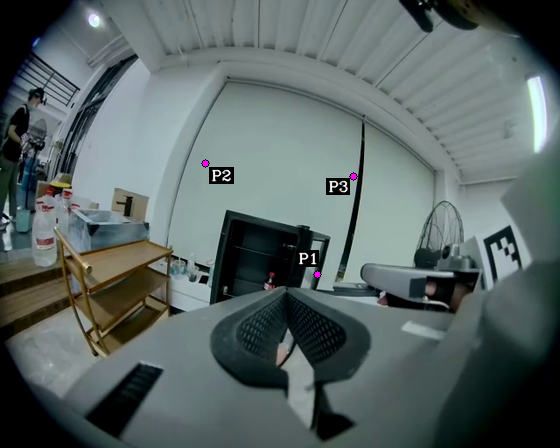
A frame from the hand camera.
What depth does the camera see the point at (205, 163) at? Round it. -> 42 inches.
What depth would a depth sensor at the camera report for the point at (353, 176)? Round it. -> That's 49 inches.
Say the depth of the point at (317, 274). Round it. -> Its depth is about 33 inches.
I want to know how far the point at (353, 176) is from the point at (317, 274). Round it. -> That's roughly 41 inches.
